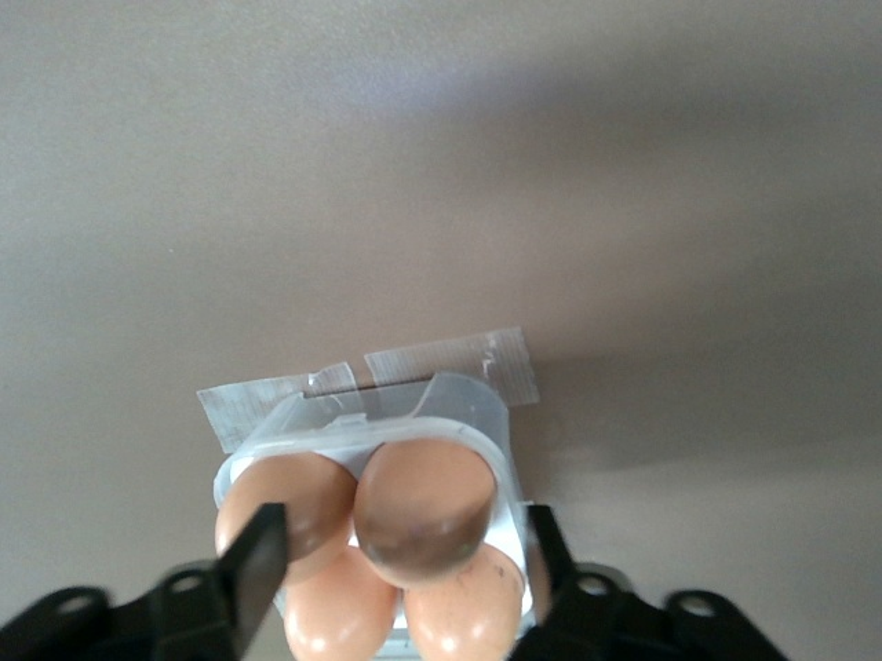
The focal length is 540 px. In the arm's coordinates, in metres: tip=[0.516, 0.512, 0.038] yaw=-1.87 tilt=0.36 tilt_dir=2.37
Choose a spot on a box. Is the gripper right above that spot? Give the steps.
Box: at (474, 408)
Spot straight below the gripper: (409, 526)
Error right in the picture ≈ 0.016 m
Error up in the picture ≈ 0.028 m
Picture right, in the arm's axes = (cos(yaw), sin(yaw)) = (cos(-1.87), sin(-1.87)) = (-0.295, -0.956)
Picture up, in the arm's axes = (-sin(yaw), cos(yaw)) = (0.956, -0.295)
Move = error right × picture right + error up × picture up = 0.016 × (-0.295, -0.956) + 0.028 × (0.956, -0.295) = (0.022, -0.024) m
Target = tip + move = (0.516, 0.512) + (0.022, -0.024) = (0.538, 0.488) m
Distance to move = √(0.022² + (-0.024)²) = 0.033 m
Lined up (within 0.02 m)? 0.033 ≥ 0.02, so no
